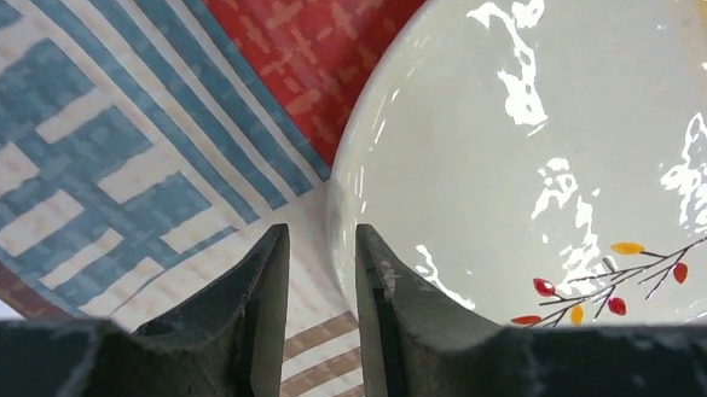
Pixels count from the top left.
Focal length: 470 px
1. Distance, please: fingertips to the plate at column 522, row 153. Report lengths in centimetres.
approx. 7.6 centimetres
